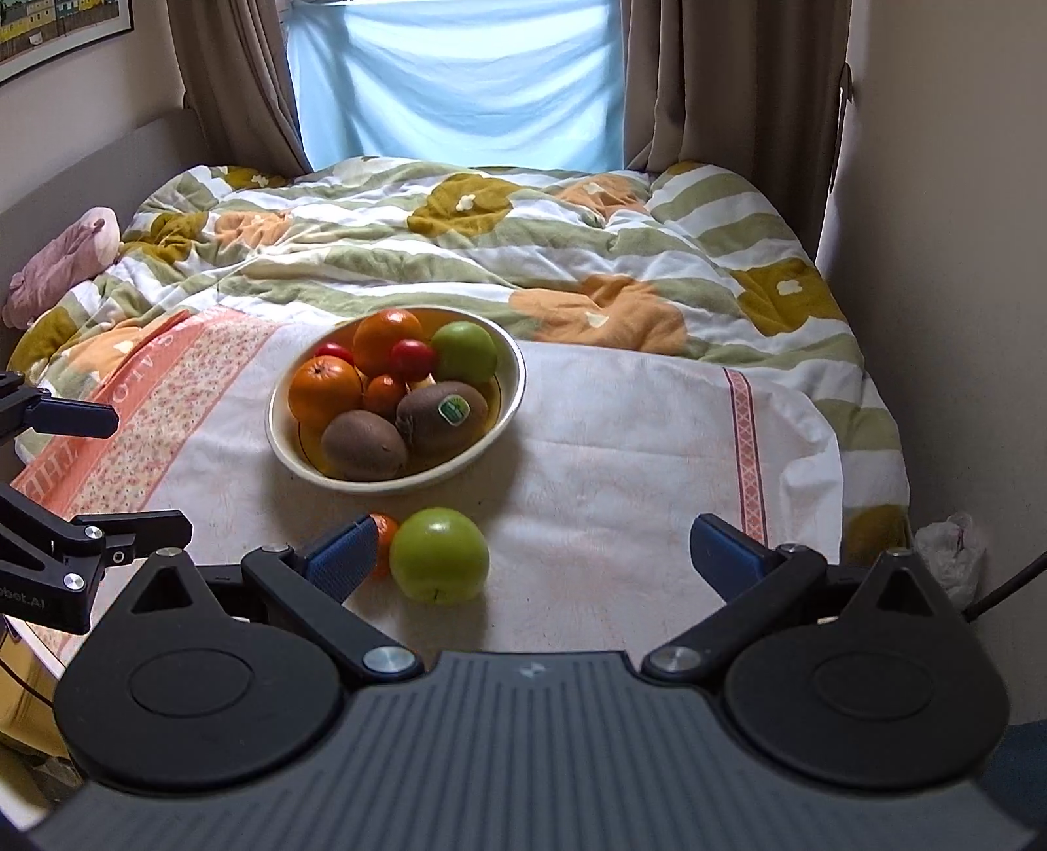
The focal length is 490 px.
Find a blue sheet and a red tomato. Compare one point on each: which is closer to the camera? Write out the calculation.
Blue sheet: at (449, 81), depth ≈ 131.1 cm
Red tomato: at (412, 359), depth ≈ 34.1 cm
Depths: 34.1 < 131.1
Closer: red tomato
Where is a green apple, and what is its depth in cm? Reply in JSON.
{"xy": [438, 554], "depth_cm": 23.6}
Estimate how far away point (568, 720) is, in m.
0.046
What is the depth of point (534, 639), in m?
0.245
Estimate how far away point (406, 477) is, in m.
0.306
